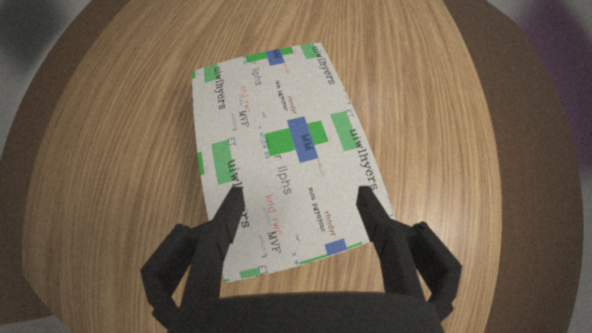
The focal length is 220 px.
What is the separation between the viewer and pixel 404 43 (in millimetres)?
299

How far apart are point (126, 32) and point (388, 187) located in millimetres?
576

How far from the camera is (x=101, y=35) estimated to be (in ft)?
1.01

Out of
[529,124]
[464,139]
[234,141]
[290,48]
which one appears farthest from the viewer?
[529,124]

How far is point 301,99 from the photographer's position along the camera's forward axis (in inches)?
8.06

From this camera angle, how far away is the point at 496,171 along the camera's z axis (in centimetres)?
23.9

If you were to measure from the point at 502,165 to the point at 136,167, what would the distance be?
2004mm

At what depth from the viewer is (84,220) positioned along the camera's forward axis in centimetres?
19.6

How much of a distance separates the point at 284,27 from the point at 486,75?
226.5cm

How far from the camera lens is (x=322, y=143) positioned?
0.630ft

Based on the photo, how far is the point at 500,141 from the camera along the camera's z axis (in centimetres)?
117.6

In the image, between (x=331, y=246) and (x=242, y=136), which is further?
(x=242, y=136)

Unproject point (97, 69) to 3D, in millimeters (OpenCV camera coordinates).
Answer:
(-403, -196, 273)

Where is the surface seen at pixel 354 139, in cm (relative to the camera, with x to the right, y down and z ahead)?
(5.5, -2.5, 19.5)

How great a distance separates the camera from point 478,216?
0.22 m

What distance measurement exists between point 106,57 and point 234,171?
16.50 inches

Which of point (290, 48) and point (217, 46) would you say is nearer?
point (290, 48)
